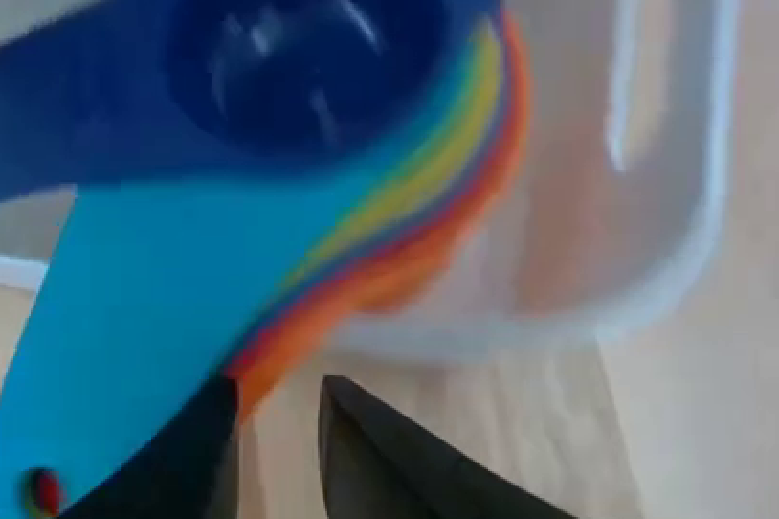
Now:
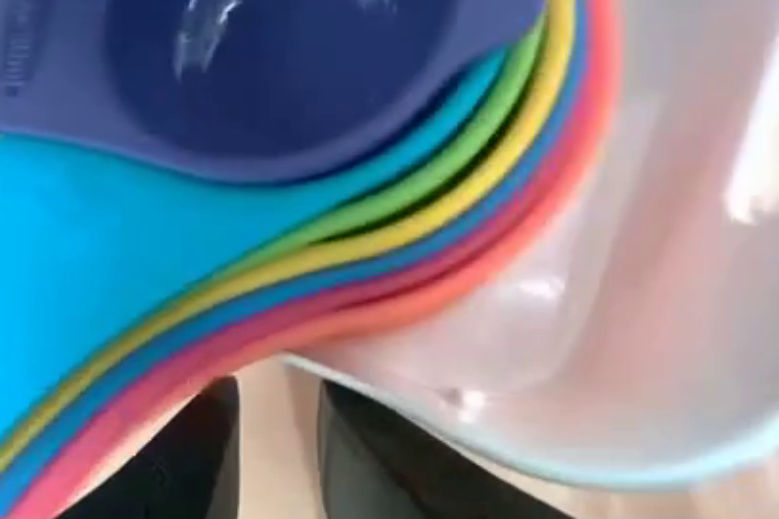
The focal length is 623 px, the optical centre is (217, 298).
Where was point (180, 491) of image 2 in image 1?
on the gripper
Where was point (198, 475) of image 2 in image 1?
on the gripper
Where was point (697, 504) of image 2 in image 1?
out of view
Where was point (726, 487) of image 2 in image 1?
out of view
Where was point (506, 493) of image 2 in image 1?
on the gripper
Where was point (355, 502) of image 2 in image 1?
on the gripper
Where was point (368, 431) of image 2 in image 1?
on the gripper
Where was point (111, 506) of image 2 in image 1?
on the gripper
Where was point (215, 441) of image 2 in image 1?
on the gripper
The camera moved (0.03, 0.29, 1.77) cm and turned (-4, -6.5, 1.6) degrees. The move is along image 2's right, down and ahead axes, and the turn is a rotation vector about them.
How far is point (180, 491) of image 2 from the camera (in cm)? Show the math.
In image 1: it moves with the camera, so can't triangulate
Estimated depth ~ 6.8 cm
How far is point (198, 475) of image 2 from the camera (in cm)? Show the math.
In image 1: it moves with the camera, so can't triangulate
Estimated depth ~ 7.1 cm
